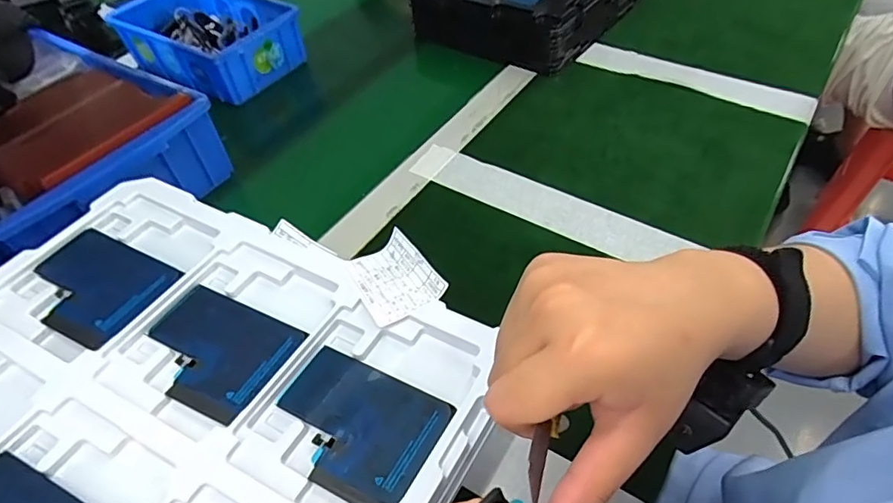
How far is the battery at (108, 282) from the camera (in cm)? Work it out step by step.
Edges: (51, 330), (139, 251)
Physical span: about 7.5 cm
Span in the image = sqrt((139 - 51)^2 + (330 - 251)^2) = 118 px
Focal length: about 540 px
Depth = focal length * physical span / span in the image = 540 * 7.5 / 118 = 34.3 cm
